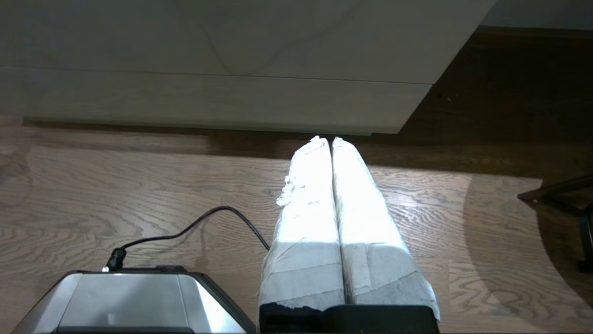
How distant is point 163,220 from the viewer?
868 mm

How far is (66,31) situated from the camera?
486mm

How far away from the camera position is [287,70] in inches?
22.01

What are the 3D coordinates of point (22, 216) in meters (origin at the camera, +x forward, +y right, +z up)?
(0.883, -0.756, -0.136)

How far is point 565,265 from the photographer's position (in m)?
0.801

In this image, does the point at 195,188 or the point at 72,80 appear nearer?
the point at 72,80

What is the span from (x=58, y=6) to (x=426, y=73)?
0.556 metres

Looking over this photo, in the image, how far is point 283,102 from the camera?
0.686m

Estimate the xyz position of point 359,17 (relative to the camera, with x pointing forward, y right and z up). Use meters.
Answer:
(0.421, 0.082, 0.196)

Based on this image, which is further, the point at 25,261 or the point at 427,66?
the point at 25,261

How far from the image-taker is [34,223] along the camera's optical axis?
2.875ft

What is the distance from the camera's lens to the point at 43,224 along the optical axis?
0.875 metres

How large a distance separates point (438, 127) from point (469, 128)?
91 millimetres

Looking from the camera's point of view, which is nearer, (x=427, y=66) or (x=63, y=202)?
(x=427, y=66)

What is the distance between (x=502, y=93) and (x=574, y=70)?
0.241 metres

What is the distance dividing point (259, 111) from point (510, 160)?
701 millimetres

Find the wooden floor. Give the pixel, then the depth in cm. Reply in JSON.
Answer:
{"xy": [128, 189], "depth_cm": 89.4}

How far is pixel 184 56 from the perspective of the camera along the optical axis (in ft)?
1.763
